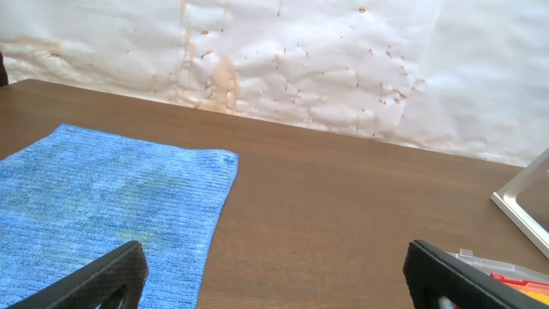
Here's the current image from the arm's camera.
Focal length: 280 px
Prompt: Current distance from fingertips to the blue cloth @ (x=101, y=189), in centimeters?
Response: 32.8 centimeters

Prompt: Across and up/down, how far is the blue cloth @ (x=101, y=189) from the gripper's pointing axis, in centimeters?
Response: left 22.4 centimeters, then down 12.0 centimeters

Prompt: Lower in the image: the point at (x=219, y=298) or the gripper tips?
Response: the point at (x=219, y=298)

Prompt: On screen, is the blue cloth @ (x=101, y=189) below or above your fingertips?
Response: above

